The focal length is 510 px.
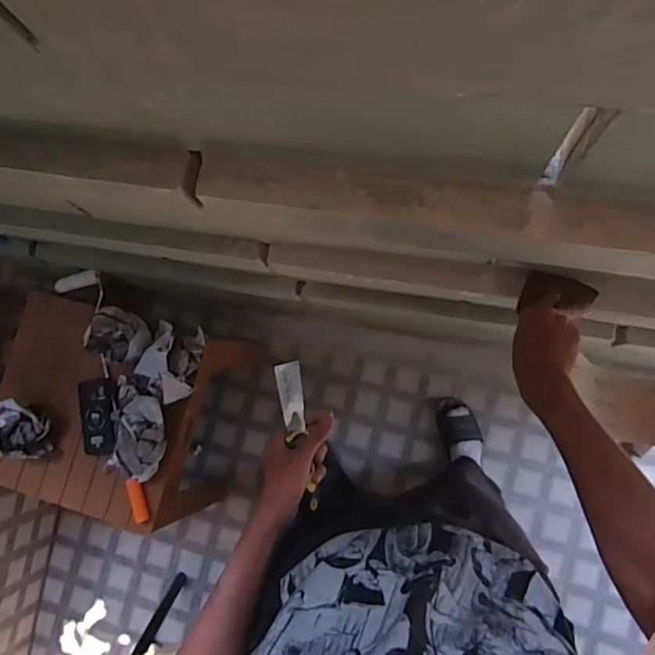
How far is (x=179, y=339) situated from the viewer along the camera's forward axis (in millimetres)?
1132

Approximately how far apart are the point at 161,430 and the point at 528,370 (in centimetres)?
78.9

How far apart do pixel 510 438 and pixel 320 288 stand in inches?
31.50

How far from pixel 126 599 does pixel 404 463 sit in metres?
0.933

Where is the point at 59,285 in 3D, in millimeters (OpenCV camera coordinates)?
(-641, -100, 1230)

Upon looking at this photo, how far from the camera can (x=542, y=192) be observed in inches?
18.24

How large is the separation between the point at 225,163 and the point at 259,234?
0.292 m

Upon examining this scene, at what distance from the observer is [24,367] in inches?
47.54

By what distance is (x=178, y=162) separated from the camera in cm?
51.5

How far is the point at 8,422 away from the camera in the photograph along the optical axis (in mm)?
1106

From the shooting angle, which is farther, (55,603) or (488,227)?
(55,603)

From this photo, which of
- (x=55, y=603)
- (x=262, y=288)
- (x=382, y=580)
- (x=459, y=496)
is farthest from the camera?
(x=55, y=603)

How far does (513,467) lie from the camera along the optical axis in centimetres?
151.0

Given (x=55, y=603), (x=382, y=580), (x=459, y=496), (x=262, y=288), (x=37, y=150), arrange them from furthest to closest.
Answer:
1. (x=55, y=603)
2. (x=262, y=288)
3. (x=459, y=496)
4. (x=37, y=150)
5. (x=382, y=580)

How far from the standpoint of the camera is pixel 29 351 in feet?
3.990

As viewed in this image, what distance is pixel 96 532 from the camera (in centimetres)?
159.1

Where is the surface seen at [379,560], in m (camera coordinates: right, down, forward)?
(0.046, 0.205, 0.453)

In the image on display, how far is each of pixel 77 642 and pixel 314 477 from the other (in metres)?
1.369

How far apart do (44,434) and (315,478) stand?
793 mm

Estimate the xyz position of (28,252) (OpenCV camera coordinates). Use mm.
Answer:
(-685, -173, 1177)

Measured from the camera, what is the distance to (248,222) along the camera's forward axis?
0.788m

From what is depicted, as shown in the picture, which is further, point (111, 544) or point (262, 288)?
point (111, 544)

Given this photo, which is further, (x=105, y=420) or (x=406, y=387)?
(x=406, y=387)
